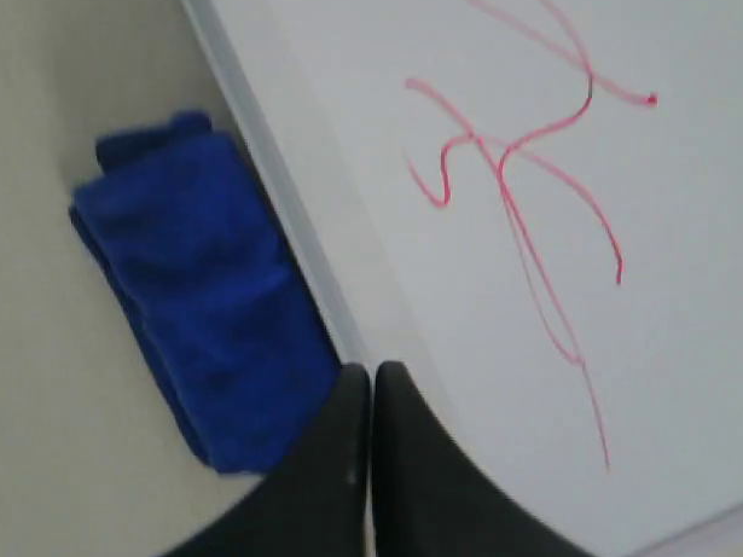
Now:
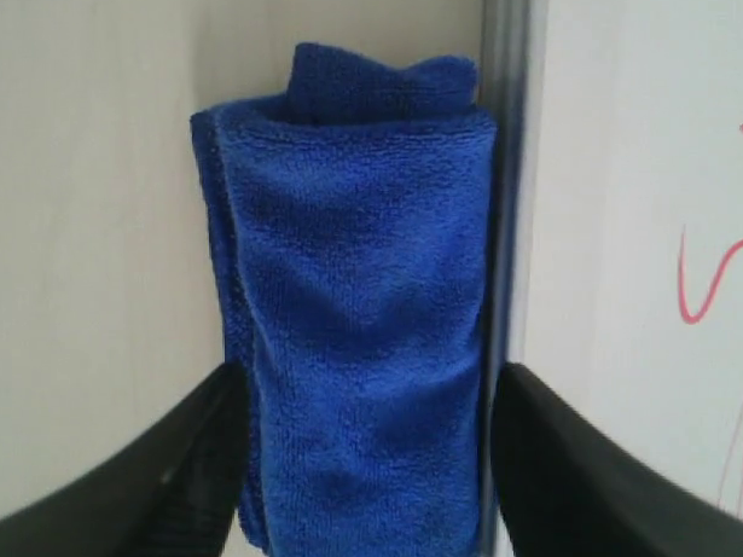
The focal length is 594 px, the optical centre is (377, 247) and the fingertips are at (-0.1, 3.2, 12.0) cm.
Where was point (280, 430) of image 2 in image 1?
[173, 357]
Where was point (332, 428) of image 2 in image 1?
[202, 340]
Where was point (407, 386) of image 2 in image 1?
[241, 297]
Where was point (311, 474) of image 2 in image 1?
[202, 375]
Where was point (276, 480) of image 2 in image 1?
[183, 388]
